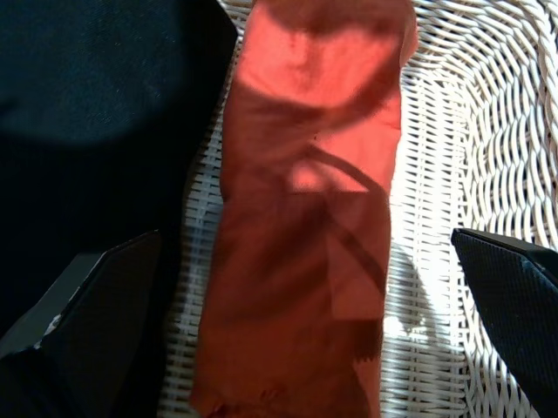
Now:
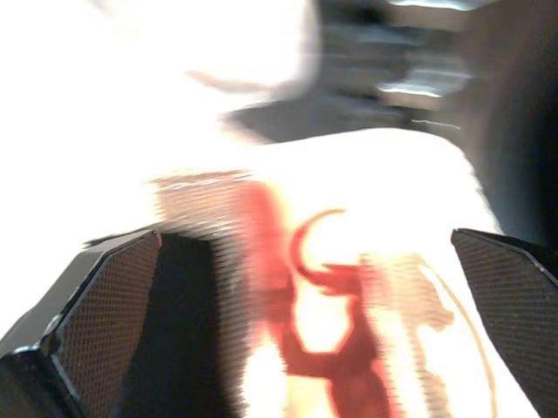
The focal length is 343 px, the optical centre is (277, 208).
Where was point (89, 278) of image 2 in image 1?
on the gripper
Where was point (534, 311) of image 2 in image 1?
on the gripper
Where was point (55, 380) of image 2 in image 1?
on the gripper
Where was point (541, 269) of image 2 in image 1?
on the gripper
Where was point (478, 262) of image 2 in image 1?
on the gripper
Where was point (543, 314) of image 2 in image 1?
on the gripper
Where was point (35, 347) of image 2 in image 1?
on the gripper
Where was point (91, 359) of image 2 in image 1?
on the gripper
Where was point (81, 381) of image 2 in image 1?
on the gripper
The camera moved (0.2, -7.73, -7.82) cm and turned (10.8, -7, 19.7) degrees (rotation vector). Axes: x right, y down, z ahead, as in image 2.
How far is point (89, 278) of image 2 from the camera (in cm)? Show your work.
In image 1: it moves with the camera, so can't triangulate
Depth by eye ≈ 7.0 cm
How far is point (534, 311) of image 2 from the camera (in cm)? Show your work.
In image 1: it moves with the camera, so can't triangulate
Depth by eye ≈ 7.5 cm
